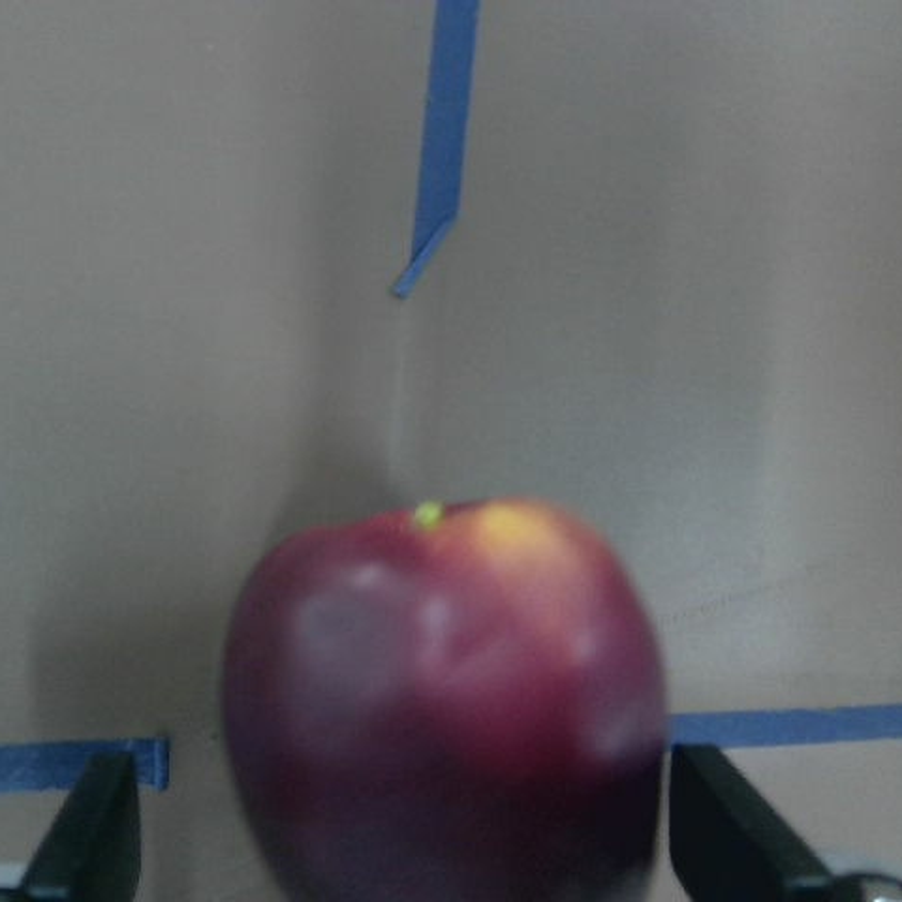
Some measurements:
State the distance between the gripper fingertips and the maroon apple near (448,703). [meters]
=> 0.017 m.
